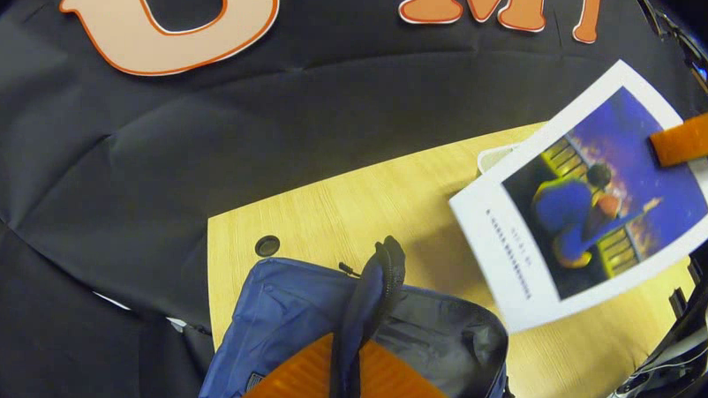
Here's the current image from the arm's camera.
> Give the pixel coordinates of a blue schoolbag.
(292, 313)
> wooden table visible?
yes
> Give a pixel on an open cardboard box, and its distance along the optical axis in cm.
not in the image
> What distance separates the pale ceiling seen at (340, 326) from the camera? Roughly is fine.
can't see any pale ceiling
